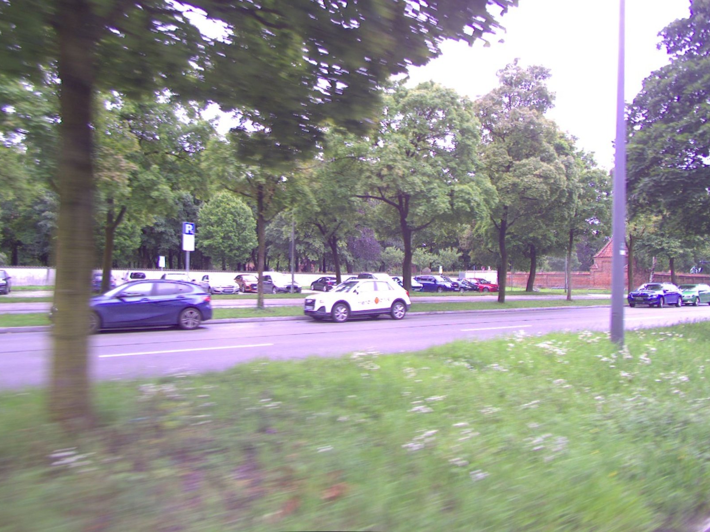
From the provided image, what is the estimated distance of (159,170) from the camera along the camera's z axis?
20675 millimetres

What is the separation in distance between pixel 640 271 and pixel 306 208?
47738 millimetres

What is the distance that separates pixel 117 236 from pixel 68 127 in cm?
4094

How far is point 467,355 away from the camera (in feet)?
22.5

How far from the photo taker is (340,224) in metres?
25.8

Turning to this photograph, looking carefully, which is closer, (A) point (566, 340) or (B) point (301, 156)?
(B) point (301, 156)

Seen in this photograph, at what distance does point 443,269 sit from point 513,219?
42.5m

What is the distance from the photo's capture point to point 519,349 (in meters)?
6.99

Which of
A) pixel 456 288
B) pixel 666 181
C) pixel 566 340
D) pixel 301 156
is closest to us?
pixel 301 156

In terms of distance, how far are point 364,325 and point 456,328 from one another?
273cm

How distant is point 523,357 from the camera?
21.9 feet

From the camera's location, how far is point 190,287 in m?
12.8

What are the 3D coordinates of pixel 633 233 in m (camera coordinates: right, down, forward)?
(23.49, -2.64, 38.21)

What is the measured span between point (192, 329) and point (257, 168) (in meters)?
8.60

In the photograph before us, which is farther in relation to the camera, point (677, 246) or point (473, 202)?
point (677, 246)

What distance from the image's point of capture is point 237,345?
363 inches

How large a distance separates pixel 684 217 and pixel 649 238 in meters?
28.8

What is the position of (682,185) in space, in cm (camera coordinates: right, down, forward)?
(802, -190, 1116)

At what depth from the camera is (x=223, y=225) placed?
148 ft

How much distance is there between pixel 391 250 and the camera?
61.3 m

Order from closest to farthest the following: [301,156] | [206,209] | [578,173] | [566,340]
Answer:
[301,156], [566,340], [578,173], [206,209]

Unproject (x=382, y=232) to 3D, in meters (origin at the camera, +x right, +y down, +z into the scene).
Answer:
(1.99, -2.43, 32.94)
